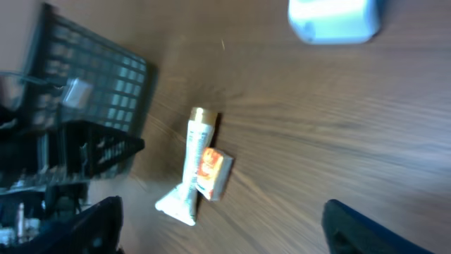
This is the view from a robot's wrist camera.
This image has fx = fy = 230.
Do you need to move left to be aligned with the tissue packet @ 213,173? yes
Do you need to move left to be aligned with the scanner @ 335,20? no
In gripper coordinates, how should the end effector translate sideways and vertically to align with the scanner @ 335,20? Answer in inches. right 4.6 inches and up 2.9 inches
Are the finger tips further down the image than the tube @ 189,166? yes
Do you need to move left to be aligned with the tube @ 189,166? yes
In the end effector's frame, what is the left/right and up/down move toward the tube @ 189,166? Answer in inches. left 2.3 inches and down 5.7 inches
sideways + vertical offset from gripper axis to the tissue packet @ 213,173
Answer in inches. left 0.7 inches and down 5.5 inches
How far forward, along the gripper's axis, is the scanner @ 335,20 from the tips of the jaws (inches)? 7.7 inches
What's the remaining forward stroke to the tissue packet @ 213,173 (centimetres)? 21.8 centimetres
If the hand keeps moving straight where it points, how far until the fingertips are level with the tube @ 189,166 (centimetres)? 24.4 centimetres
